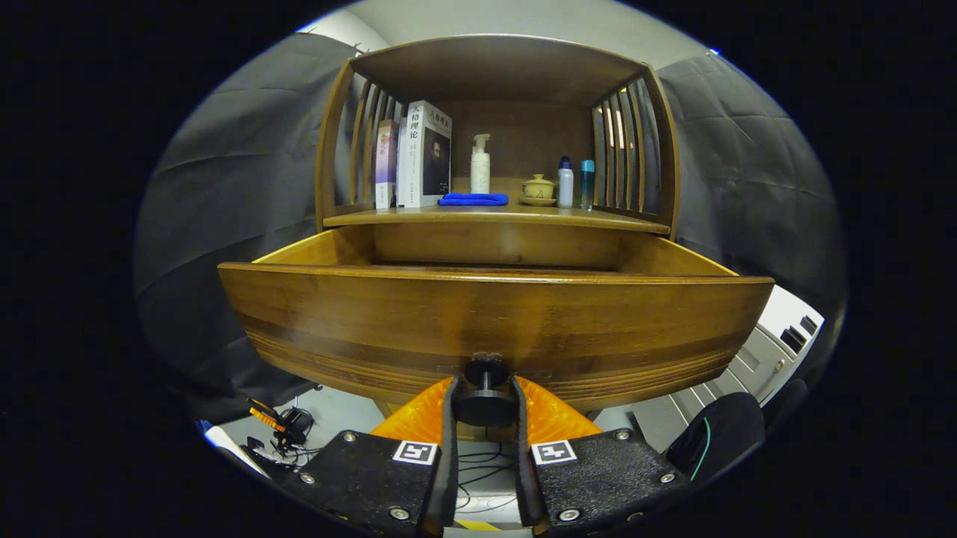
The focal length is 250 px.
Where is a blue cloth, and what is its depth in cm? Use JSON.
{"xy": [457, 199], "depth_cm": 48.5}
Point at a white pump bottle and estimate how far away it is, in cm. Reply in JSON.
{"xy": [480, 170], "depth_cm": 49.6}
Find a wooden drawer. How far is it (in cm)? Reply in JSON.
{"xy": [613, 314], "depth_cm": 13.4}
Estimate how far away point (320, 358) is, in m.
0.159
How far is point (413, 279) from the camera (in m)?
0.133
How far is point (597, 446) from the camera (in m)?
0.054
